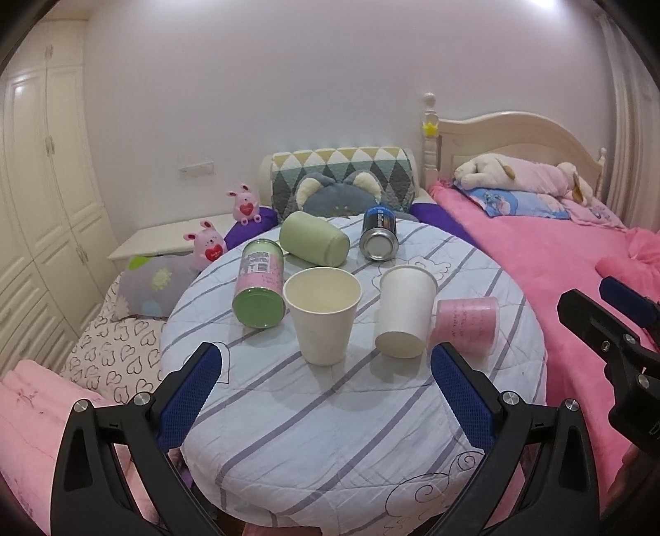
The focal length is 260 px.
Question: To line the green cup at column 313, row 239 up horizontally with the pink cup at column 464, row 325 in the image, which way should it not slide, left or right?
Answer: left

Question: If the image is rotated 180 degrees, which side of the pink cup at column 464, row 325 does the pink-and-green can at column 260, row 285 end up on: right or left?
Answer: right

Question: To pan the camera from the blue can at column 378, row 232 toward the pink-and-green can at column 260, row 285, which way should it not turn, right or left?
Answer: right

